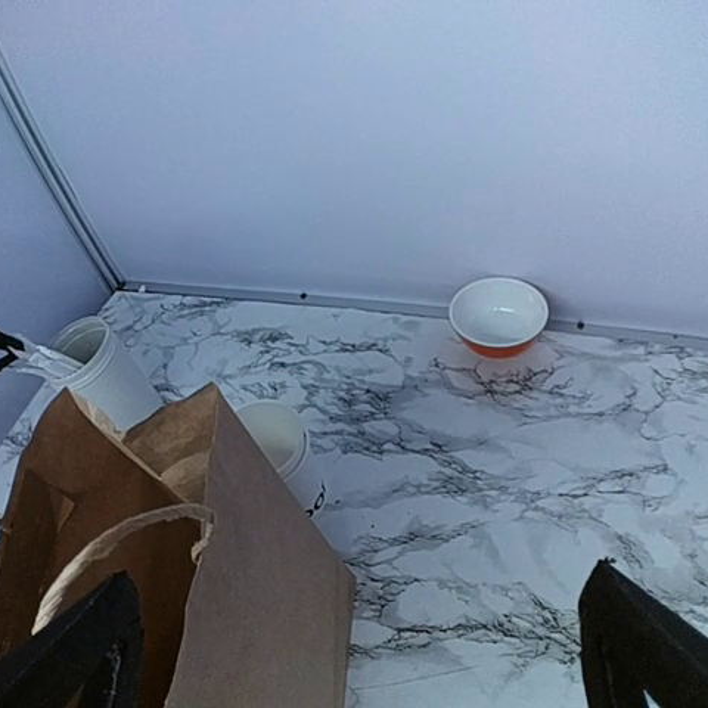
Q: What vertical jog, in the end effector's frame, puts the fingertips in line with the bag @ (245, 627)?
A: Move the gripper 11.3 cm down.
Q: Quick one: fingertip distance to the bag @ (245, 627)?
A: The bag @ (245, 627) is 14.0 cm away.
